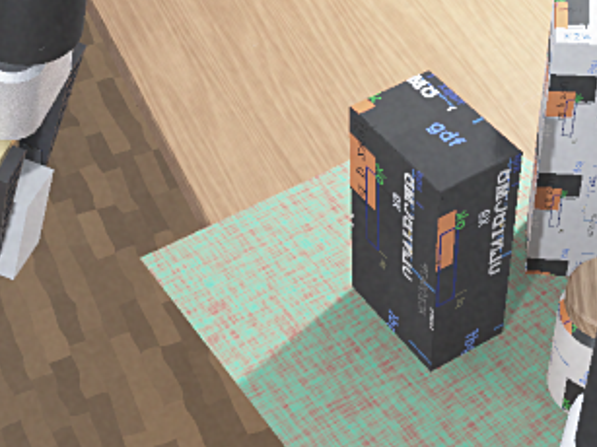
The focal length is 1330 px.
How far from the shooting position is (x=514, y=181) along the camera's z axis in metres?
0.80

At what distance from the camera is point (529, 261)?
935 millimetres

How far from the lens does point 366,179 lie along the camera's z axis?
0.85m

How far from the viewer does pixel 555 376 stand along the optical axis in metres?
0.85

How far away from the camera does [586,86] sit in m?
0.82

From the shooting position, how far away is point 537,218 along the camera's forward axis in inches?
35.61

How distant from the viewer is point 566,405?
2.778ft
